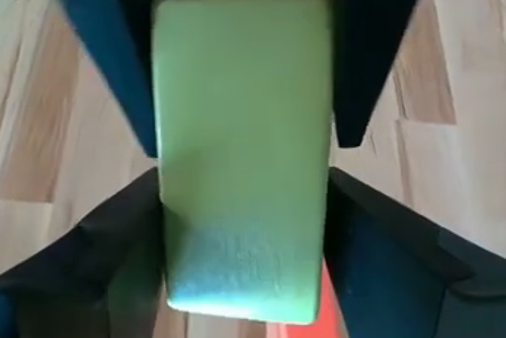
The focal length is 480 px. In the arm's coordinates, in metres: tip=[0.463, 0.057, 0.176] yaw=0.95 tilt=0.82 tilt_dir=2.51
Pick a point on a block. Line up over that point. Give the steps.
Block: at (244, 148)
Where the gripper would land: (249, 192)
Error right in the picture ≈ -0.004 m
Error up in the picture ≈ -0.003 m
Picture right, in the arm's axes = (cos(yaw), sin(yaw)) = (cos(0.95), sin(0.95)) = (0.582, 0.813)
Picture up, in the arm's axes = (-sin(yaw), cos(yaw)) = (-0.813, 0.582)
Move = error right × picture right + error up × picture up = -0.004 × (0.582, 0.813) + (-0.003) × (-0.813, 0.582) = (0.000, -0.005) m
Target = tip + move = (0.463, 0.057) + (0.000, -0.005) = (0.463, 0.052) m
Distance to move = √(0.000² + (-0.005)²) = 0.005 m
Lined up already (within 0.02 m)? 0.005 < 0.02, so yes
